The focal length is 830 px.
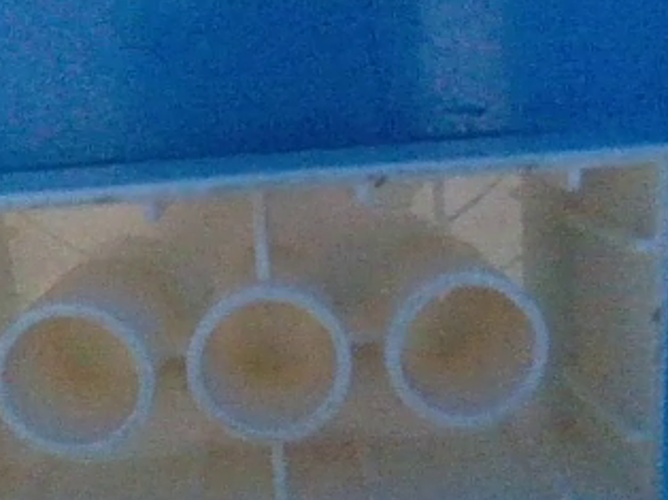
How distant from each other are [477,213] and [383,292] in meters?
0.011

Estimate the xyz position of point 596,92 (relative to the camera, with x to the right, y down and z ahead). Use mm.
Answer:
(26, -16, 84)

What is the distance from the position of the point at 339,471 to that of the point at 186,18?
45 millimetres

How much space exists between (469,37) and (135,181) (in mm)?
37

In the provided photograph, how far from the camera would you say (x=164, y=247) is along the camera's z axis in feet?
0.234

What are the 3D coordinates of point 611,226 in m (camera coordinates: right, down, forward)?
(0.022, -0.002, 0.068)

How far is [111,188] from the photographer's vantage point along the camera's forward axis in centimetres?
6.2

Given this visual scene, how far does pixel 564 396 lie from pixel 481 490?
0.013 metres

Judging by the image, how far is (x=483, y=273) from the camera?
0.212ft

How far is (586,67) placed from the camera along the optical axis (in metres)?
0.084

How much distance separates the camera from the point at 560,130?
8.5cm

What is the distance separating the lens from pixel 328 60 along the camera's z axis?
8.2 cm

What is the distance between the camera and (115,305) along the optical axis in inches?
2.57

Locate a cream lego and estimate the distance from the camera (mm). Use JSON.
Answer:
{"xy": [266, 362], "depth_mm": 70}

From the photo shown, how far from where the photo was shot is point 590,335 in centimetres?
7.3
